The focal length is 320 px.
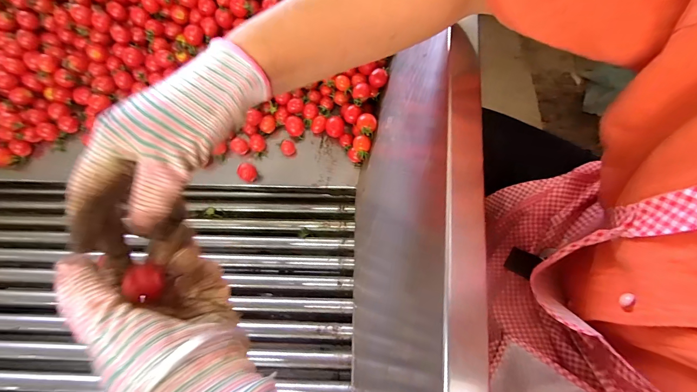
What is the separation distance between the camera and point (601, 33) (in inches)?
8.55

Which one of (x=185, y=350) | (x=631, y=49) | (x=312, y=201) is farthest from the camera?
(x=312, y=201)

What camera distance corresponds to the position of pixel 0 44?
0.494 m

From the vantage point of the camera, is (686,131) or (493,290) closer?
(686,131)

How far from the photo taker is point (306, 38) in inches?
9.21

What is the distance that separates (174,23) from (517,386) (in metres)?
0.696

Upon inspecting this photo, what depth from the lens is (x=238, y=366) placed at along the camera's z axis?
0.634ft

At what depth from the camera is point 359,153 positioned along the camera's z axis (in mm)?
470

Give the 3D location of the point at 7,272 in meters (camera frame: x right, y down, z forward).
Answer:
(-0.475, 0.107, 0.450)

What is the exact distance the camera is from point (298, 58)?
0.240 metres

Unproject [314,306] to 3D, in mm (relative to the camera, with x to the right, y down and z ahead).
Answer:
(-44, 142, 417)

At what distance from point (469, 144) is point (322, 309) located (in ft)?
0.885

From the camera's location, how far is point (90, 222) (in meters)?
0.219

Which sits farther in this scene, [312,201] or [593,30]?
[312,201]

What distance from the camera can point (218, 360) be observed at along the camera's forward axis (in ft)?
0.610

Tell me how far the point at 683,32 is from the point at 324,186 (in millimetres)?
395

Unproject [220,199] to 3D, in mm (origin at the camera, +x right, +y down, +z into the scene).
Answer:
(-211, 6, 533)

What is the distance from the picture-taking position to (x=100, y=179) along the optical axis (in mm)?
211

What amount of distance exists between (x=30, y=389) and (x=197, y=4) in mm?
542

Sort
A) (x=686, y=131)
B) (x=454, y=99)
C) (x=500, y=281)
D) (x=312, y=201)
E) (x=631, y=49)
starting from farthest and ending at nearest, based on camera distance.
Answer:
1. (x=312, y=201)
2. (x=500, y=281)
3. (x=454, y=99)
4. (x=631, y=49)
5. (x=686, y=131)

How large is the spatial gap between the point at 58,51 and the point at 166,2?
18.9 cm

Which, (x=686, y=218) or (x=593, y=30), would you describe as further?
(x=593, y=30)

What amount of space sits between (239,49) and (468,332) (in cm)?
43.3
